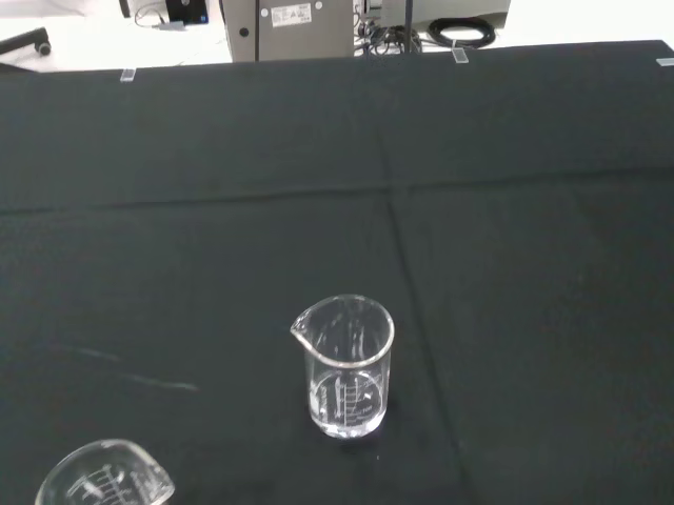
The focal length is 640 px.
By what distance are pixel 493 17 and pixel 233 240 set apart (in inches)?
98.00

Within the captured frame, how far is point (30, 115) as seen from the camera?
2.887ft

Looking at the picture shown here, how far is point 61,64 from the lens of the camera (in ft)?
8.38

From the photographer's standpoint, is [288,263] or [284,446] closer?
[284,446]

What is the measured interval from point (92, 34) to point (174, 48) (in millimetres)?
397

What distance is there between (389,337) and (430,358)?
0.392ft

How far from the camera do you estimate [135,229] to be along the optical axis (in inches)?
27.65

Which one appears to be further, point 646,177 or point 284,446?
point 646,177

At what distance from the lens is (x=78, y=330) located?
0.60 meters

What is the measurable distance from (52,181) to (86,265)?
0.544ft

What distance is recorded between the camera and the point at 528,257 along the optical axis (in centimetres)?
66.7

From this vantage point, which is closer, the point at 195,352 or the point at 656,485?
the point at 656,485

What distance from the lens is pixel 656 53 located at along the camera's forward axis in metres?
1.01

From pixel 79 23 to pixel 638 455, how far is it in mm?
2949

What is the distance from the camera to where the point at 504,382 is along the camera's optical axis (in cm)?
55.2

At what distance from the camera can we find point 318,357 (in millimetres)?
453

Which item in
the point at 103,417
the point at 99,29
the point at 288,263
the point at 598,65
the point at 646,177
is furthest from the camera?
the point at 99,29

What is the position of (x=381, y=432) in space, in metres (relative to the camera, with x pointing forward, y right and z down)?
(0.516, 0.034, 0.144)

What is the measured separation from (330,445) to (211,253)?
0.26m

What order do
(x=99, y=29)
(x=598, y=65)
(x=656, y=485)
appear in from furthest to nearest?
(x=99, y=29) > (x=598, y=65) > (x=656, y=485)

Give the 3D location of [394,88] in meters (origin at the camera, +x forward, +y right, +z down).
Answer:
(0.931, 0.079, -0.239)

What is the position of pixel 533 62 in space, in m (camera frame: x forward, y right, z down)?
(0.987, 0.295, -0.292)

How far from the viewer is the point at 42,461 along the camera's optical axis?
0.50m
